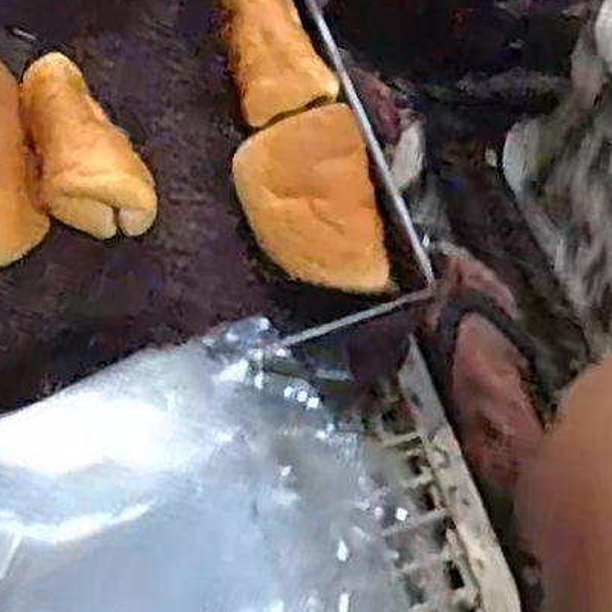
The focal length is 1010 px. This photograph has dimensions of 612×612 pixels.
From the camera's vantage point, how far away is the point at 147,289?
64.7 centimetres

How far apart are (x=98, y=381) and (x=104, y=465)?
4.3 cm

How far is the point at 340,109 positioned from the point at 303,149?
0.037 metres

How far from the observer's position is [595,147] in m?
0.600

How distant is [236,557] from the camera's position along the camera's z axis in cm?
51.6

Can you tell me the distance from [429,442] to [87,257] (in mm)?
233

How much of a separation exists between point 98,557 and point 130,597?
2.4 centimetres

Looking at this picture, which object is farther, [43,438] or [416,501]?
[416,501]

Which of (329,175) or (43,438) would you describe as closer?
(43,438)

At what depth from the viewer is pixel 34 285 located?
0.599 meters

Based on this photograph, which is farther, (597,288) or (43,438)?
(597,288)

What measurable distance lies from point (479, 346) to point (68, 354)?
0.313 m

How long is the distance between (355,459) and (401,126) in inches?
16.50

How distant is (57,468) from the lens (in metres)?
0.518

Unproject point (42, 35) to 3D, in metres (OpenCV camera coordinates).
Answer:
(-0.184, -0.188, 0.691)

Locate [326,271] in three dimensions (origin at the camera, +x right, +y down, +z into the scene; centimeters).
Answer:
(1.2, -2.1, 60.5)

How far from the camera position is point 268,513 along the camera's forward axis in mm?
524

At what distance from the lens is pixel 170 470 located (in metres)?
0.517

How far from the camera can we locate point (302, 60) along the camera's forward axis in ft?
2.016

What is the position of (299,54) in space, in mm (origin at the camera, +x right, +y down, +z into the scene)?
(-4, -157, 615)

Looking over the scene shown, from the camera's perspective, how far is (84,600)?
502mm
